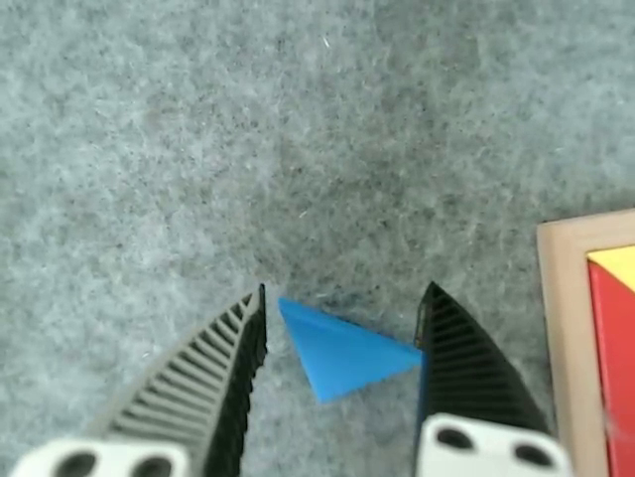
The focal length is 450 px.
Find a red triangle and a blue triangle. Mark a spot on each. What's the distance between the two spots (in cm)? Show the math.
Red triangle: at (613, 298), depth ≈ 13.2 cm
Blue triangle: at (344, 357), depth ≈ 13.1 cm
Gap across the image ≈ 8.0 cm
Depth gap = 13.2 - 13.1 = 0.1 cm
Total distance = √(gap across the image² + depth gap²) = √(8.0² + 0.1²) = 8.0 cm
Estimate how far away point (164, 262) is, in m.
0.134
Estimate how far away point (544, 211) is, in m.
0.140
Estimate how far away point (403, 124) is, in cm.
13.6
